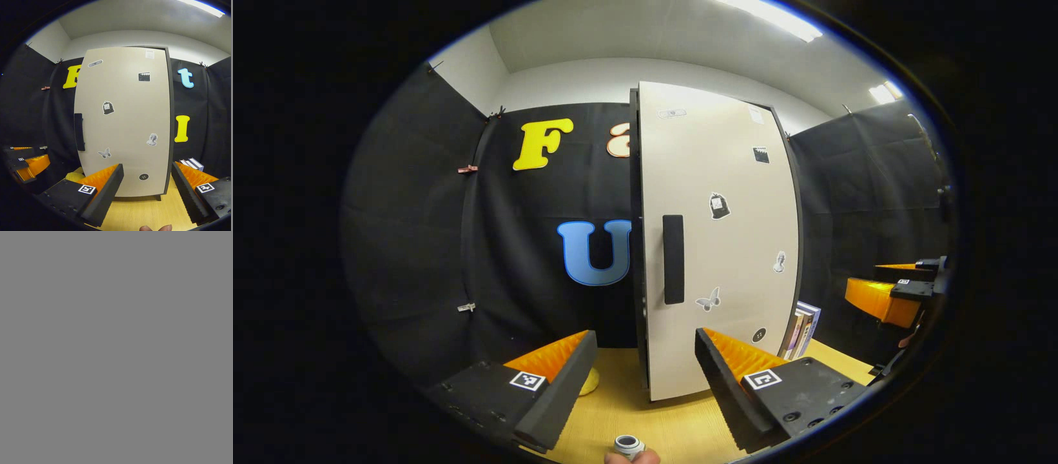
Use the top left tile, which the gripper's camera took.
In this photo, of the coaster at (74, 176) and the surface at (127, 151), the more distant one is the coaster at (74, 176).
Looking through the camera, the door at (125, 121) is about 12.4 centimeters away.
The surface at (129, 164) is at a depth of 12.2 centimeters.
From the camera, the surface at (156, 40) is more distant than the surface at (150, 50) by 24.9 centimeters.
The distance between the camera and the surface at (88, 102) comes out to 13.1 centimeters.
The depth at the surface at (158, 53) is 12.0 centimeters.
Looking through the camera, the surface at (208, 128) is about 26.7 centimeters away.
